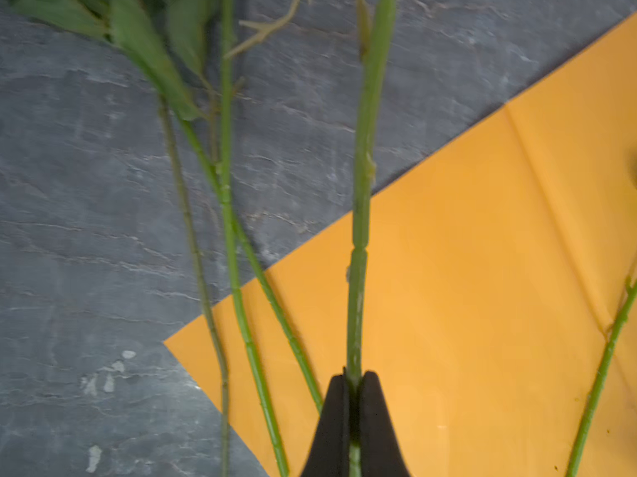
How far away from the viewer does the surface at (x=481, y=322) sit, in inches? 8.2 in.
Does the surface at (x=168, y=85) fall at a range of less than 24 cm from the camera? Yes.
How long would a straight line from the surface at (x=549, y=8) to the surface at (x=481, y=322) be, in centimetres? 22.4 cm.
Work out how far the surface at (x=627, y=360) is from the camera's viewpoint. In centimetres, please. 22.3 cm.
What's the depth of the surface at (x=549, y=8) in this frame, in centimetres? 18.4 cm.
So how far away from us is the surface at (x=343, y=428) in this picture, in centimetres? 7.0 cm.
